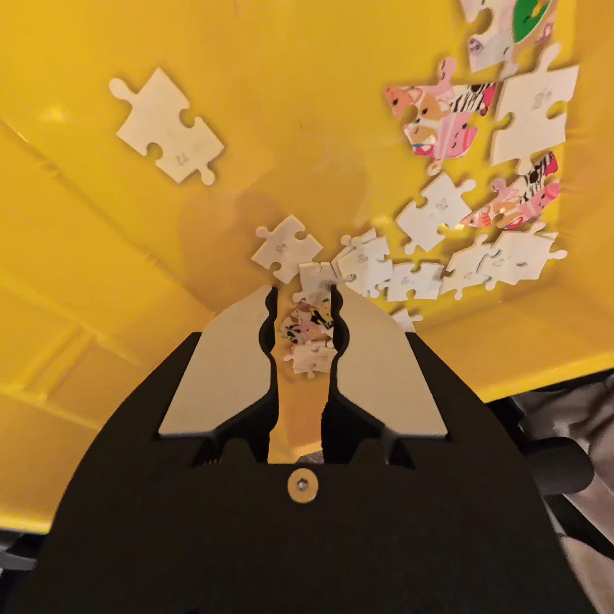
how far away is the yellow bin near (99,265) from the camera in this shot
Reply in plain English.
Somewhere near 10.5 centimetres.
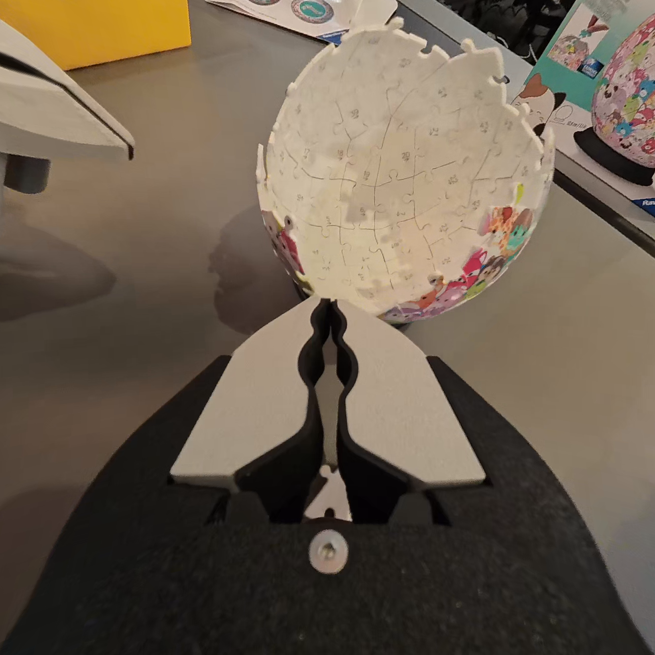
how far away is the surface at (178,270) from the camera in this shot
Reply in plain English.
Somewhere near 19.8 centimetres.
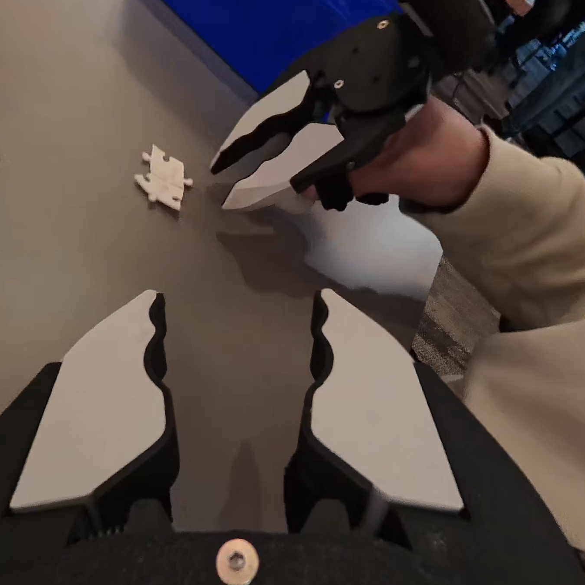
how far away is the surface at (279,298) from the camera in this shot
Reply in plain English.
Somewhere near 27.8 centimetres.
